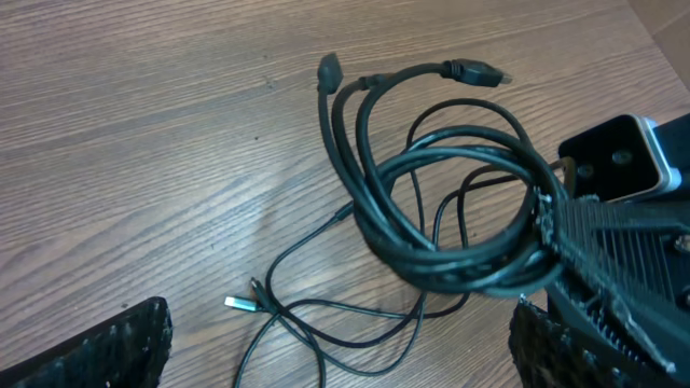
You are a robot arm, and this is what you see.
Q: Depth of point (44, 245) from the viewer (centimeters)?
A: Estimated at 29.8 cm.
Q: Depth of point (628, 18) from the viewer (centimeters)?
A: Estimated at 63.7 cm.
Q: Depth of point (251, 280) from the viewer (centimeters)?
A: Estimated at 33.4 cm.
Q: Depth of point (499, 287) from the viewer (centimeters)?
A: Estimated at 11.4 cm.
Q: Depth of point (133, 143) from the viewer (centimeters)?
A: Estimated at 34.1 cm.
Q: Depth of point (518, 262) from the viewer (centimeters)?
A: Estimated at 11.5 cm.
